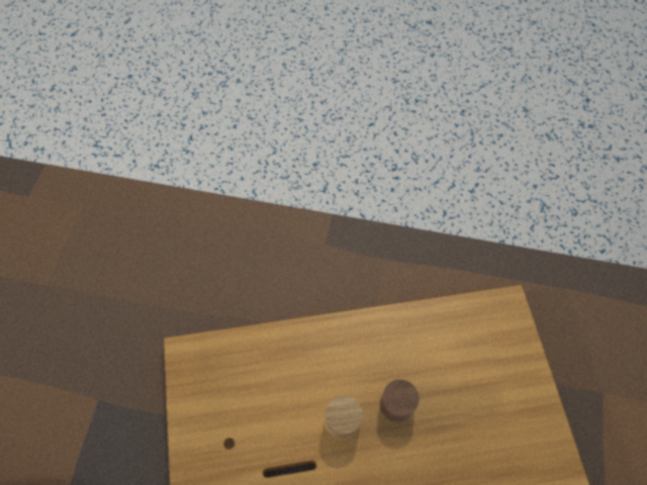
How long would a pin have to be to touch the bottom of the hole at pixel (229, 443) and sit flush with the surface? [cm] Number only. 0.6
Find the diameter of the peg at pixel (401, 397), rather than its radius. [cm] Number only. 1.9
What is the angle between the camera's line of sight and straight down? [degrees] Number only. 27
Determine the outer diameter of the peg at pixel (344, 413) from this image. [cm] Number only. 1.9
